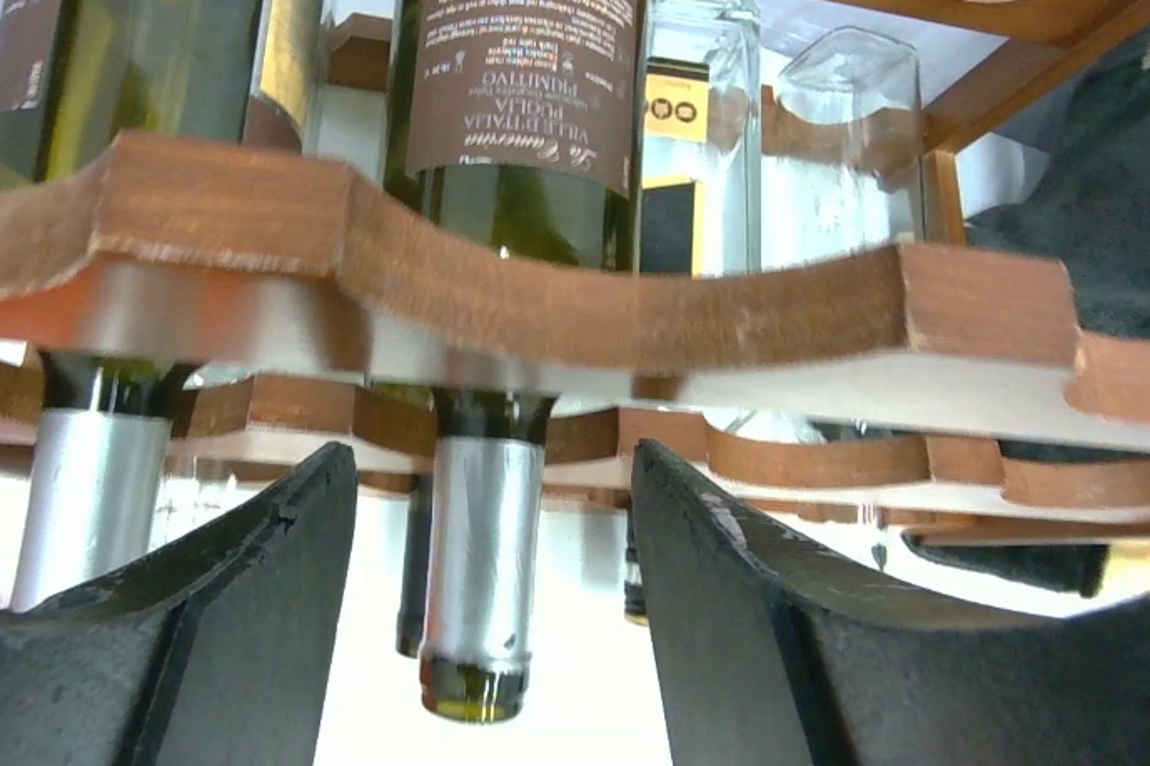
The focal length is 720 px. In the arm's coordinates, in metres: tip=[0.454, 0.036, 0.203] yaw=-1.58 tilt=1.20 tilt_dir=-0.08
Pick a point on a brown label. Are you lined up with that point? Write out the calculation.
Brown label: pixel (528, 69)
Where the gripper would land if lowered vertically: (472, 481)
Error right in the picture ≈ 0.008 m
Error up in the picture ≈ 0.094 m
Picture right, in the arm's axes = (cos(yaw), sin(yaw)) = (cos(-1.58), sin(-1.58)) = (-0.009, -1.000)
Picture up, in the arm's axes = (-sin(yaw), cos(yaw)) = (1.000, -0.009)
Move = error right × picture right + error up × picture up = 0.008 × (-0.009, -1.000) + 0.094 × (1.000, -0.009) = (0.094, -0.009) m
New position = tip + move = (0.454, 0.036) + (0.094, -0.009) = (0.548, 0.027) m
Distance to move = √(0.094² + (-0.009)²) = 0.094 m
Lined up (within 0.02 m)? 0.094 ≥ 0.02, so no
